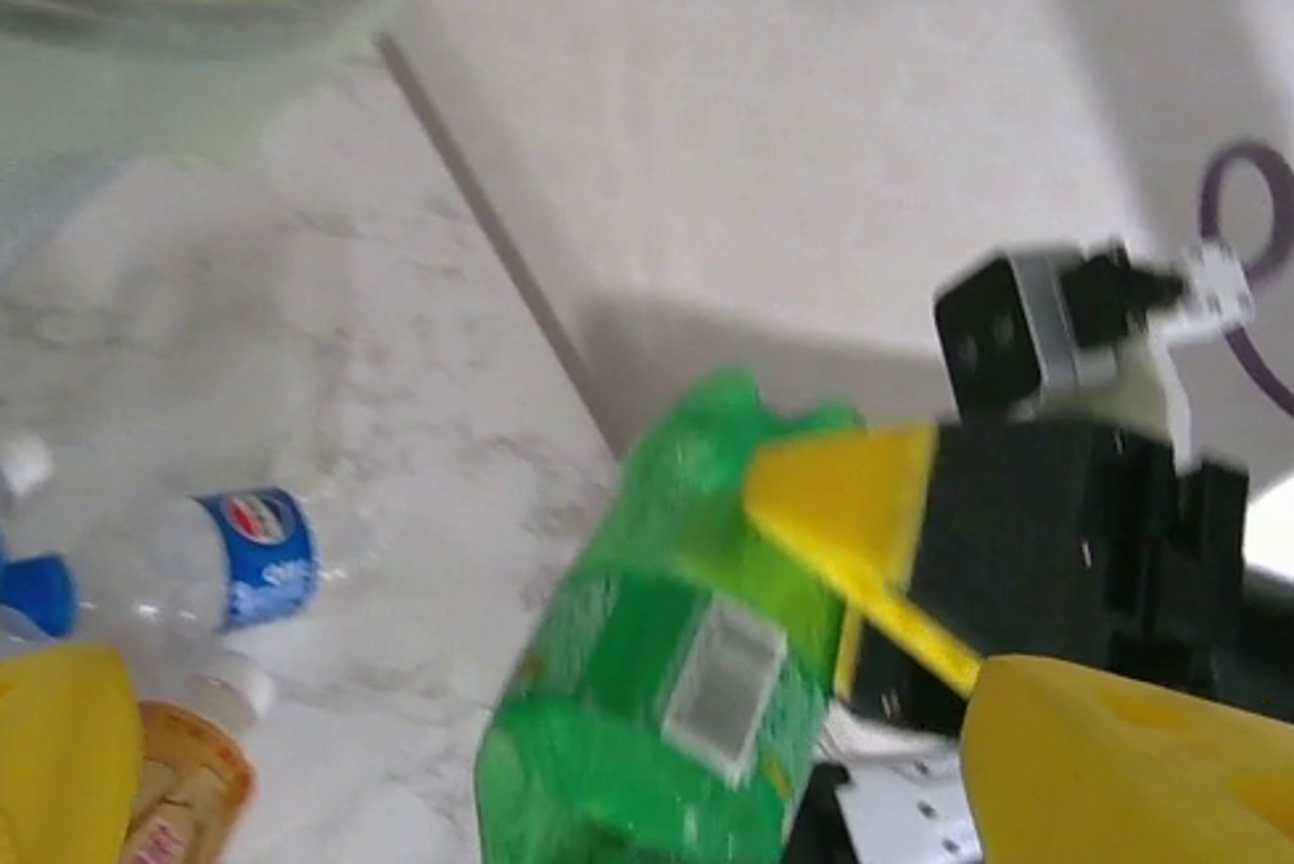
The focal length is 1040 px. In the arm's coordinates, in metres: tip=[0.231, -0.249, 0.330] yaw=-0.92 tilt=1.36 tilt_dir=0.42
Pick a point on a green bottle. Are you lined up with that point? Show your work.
Green bottle: pixel (664, 733)
Going straight down, the gripper lands: below the picture
Error right in the picture ≈ 0.078 m
Error up in the picture ≈ 0.037 m
Picture right, in the arm's axes = (cos(yaw), sin(yaw)) = (cos(-0.92), sin(-0.92)) = (0.606, -0.796)
Picture up, in the arm's axes = (-sin(yaw), cos(yaw)) = (0.796, 0.606)
Move = error right · picture right + error up · picture up = 0.078 · (0.606, -0.796) + 0.037 · (0.796, 0.606) = (0.077, -0.040) m
New position = tip + move = (0.231, -0.249) + (0.077, -0.040) = (0.308, -0.289) m
Length of the move = √(0.077² + (-0.040)²) = 0.087 m
Lined up (within 0.02 m)? 0.087 ≥ 0.02, so no
